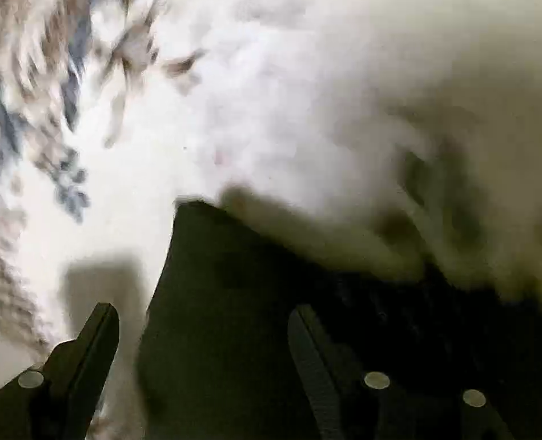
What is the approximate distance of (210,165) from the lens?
217 millimetres

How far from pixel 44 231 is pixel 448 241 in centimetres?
34.1

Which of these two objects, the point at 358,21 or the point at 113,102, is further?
the point at 113,102

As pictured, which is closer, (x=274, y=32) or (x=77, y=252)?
(x=274, y=32)

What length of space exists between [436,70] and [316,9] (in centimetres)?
7.7

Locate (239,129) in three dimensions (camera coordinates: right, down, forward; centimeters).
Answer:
(-1.8, -5.4, 20.6)

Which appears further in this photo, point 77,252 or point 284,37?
point 77,252

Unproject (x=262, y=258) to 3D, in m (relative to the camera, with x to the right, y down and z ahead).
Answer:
(-0.004, 0.021, 0.189)

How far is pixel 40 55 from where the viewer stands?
0.26 metres

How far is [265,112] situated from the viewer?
0.653 feet

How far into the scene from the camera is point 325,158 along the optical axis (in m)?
0.19

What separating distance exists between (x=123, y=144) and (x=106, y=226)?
69mm

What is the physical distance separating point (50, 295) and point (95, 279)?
0.09m

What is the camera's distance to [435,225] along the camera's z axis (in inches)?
6.60

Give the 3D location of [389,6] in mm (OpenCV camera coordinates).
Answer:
(73, -119, 167)

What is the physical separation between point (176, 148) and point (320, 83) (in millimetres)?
103

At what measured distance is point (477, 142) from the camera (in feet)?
0.50

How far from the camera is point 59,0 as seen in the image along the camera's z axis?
0.24 m

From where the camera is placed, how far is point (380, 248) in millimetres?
181

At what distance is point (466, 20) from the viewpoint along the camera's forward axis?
0.495 ft
